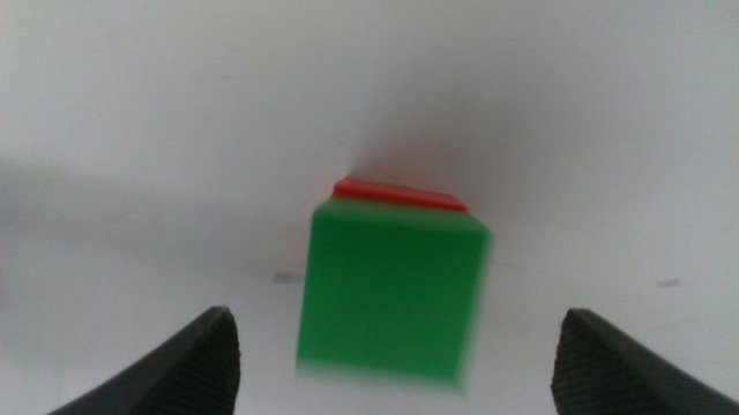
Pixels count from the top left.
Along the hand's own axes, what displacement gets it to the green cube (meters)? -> 0.001 meters right; 0.013 meters up; 0.025 meters forward
